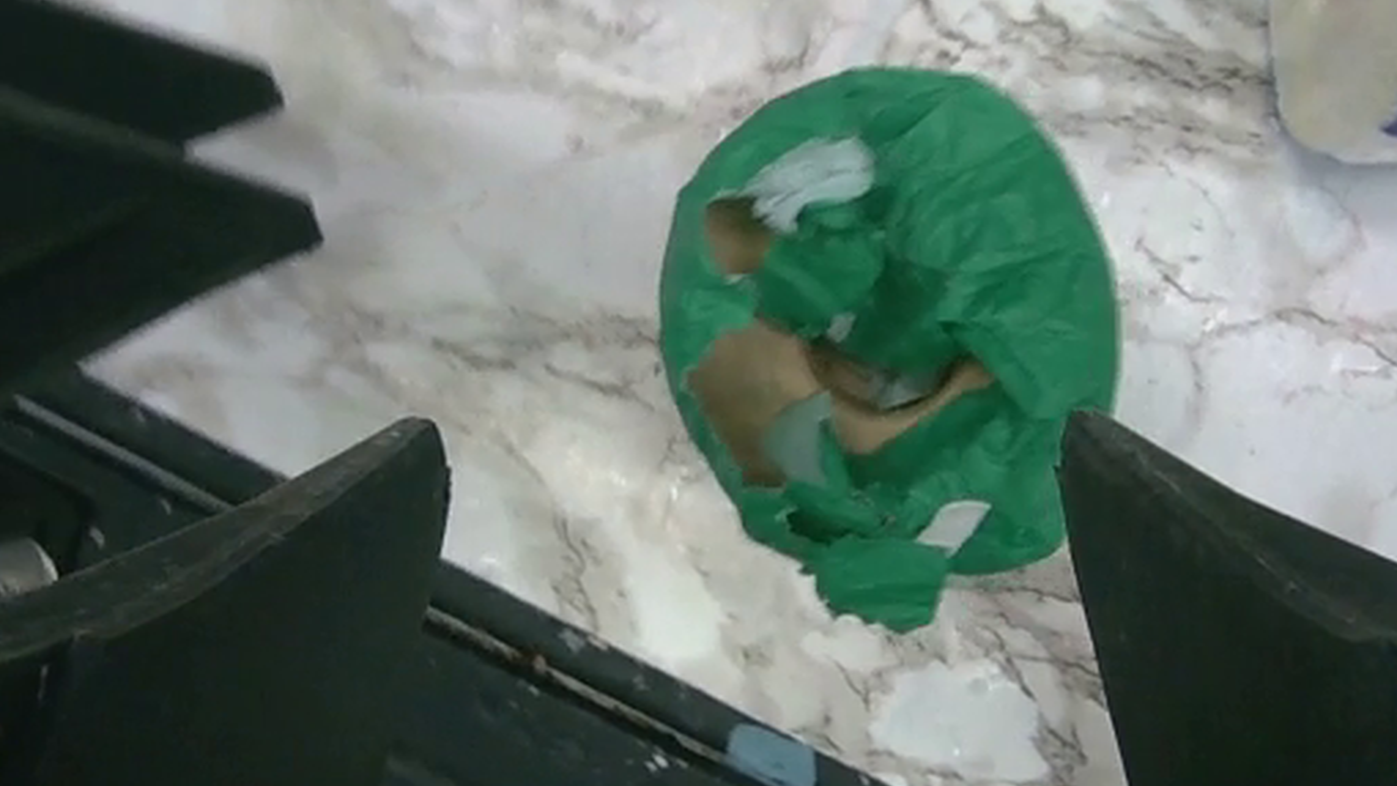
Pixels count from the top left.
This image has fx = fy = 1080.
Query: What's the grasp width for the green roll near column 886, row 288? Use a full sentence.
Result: The true width of the green roll near column 886, row 288 is 9.7 centimeters.
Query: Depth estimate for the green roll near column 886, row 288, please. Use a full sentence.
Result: From where the picture was taken, the green roll near column 886, row 288 is about 23.4 centimeters away.
